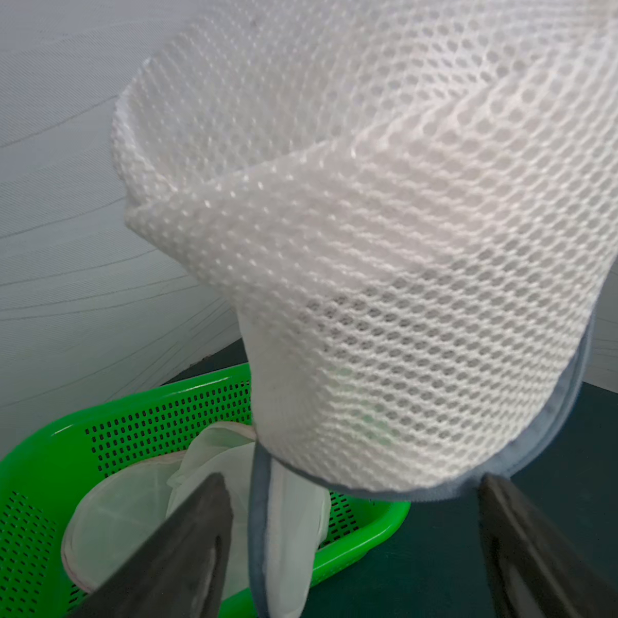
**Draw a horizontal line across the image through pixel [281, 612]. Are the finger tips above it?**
yes

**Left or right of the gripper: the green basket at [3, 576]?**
left

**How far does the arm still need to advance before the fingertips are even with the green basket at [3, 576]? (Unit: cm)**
9.7

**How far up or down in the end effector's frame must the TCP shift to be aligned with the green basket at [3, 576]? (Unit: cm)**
23.5 down

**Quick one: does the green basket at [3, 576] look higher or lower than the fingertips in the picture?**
lower

